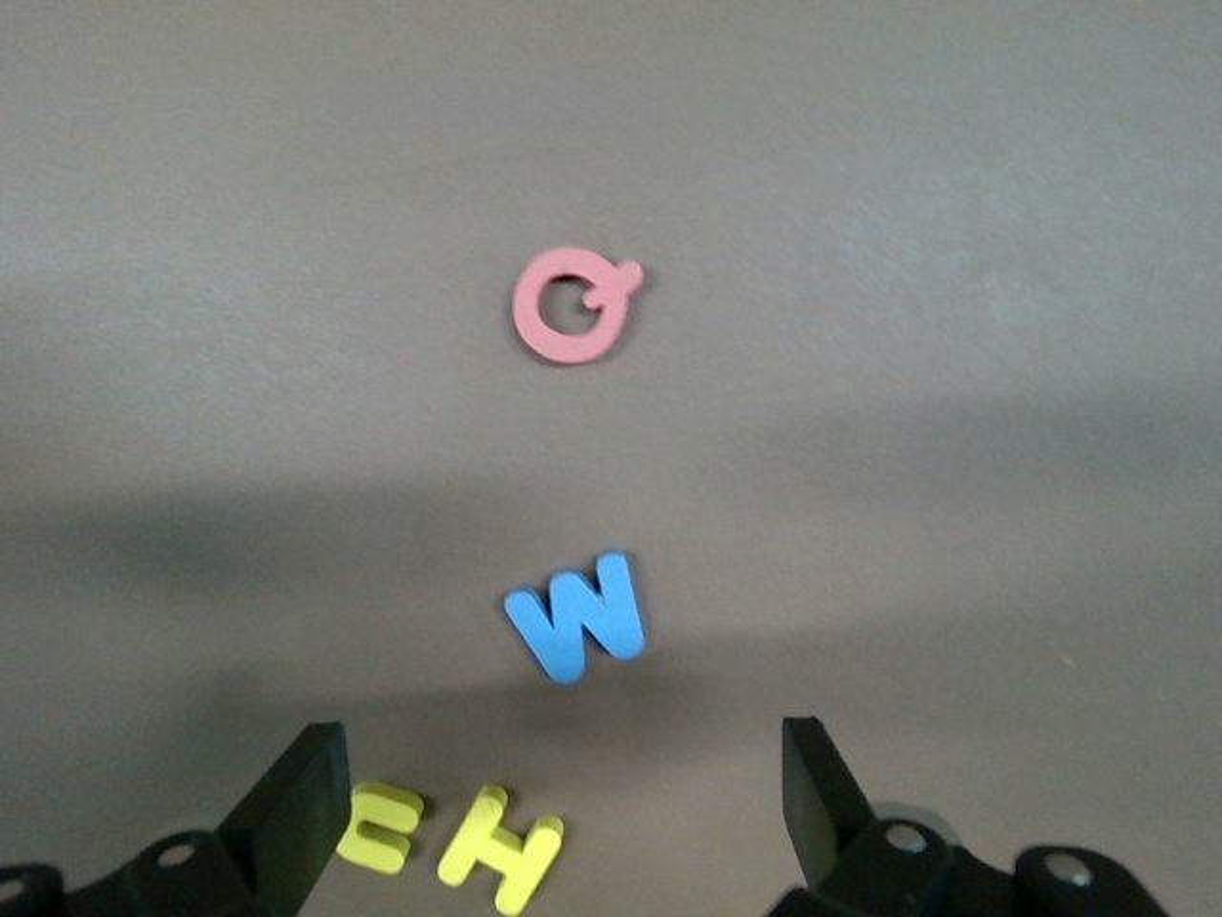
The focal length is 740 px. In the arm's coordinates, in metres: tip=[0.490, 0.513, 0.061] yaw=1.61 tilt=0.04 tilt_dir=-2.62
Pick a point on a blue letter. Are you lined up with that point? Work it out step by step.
Blue letter: at (608, 616)
Where the gripper would land: (580, 647)
Offset right in the image ≈ 0.008 m
Offset up in the image ≈ 0.010 m
Image right, in the arm's axes = (cos(yaw), sin(yaw)) = (cos(1.61), sin(1.61)) = (-0.039, 0.999)
Image up, in the arm's axes = (-sin(yaw), cos(yaw)) = (-0.999, -0.039)
Move = offset right × image right + offset up × image up = 0.008 × (-0.039, 0.999) + 0.010 × (-0.999, -0.039) = (-0.010, 0.008) m
New position = tip + move = (0.490, 0.513) + (-0.010, 0.008) = (0.480, 0.521) m
Length of the move = √((-0.010)² + 0.008²) = 0.013 m
Lined up (within 0.02 m)? 0.013 < 0.02, so yes
